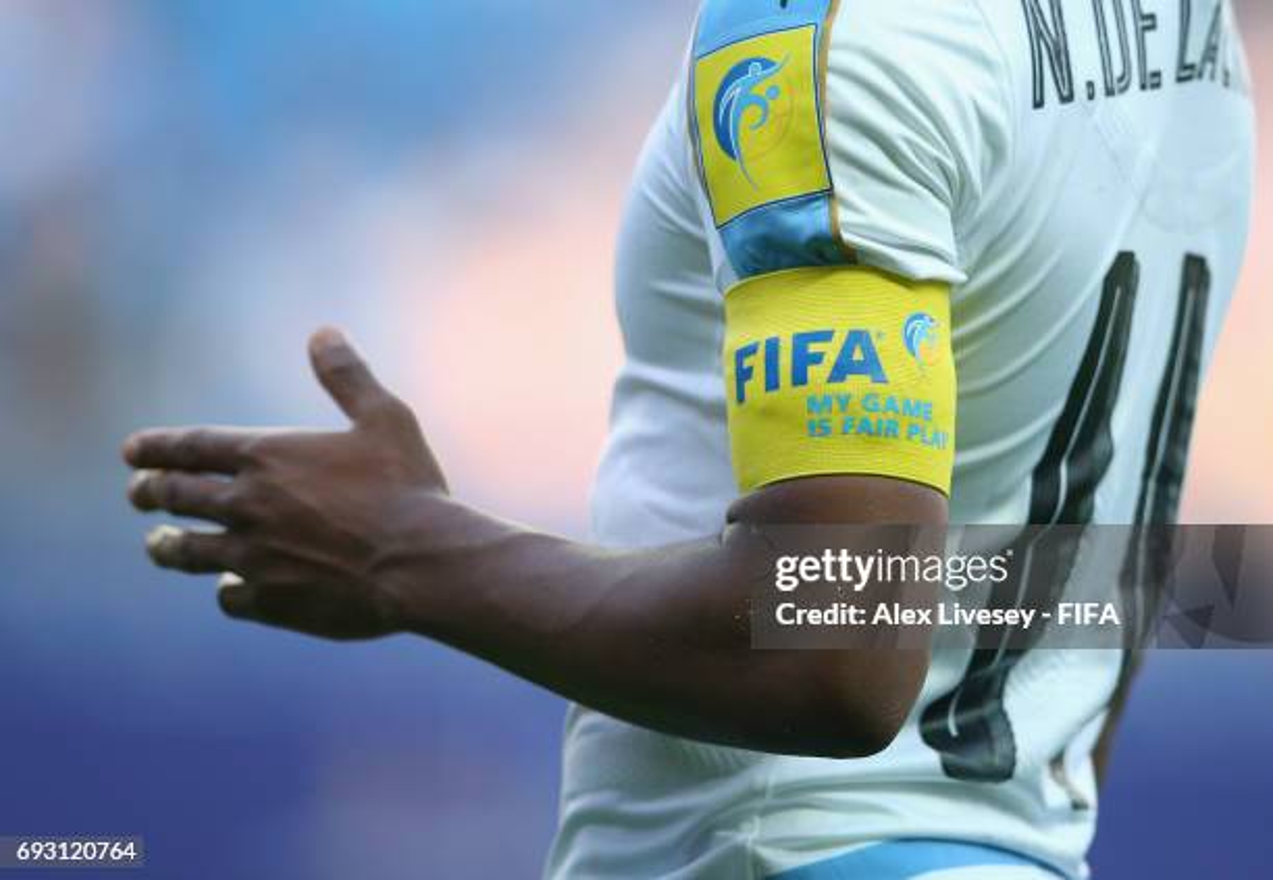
Question: How wide do my fingers need to spread to hold the yellow armband at pixel (839, 377), in meters?
Answer: 0.12

Question: Camera distance of the yellow armband at pixel (839, 377), in meters?
Answer: 1.35

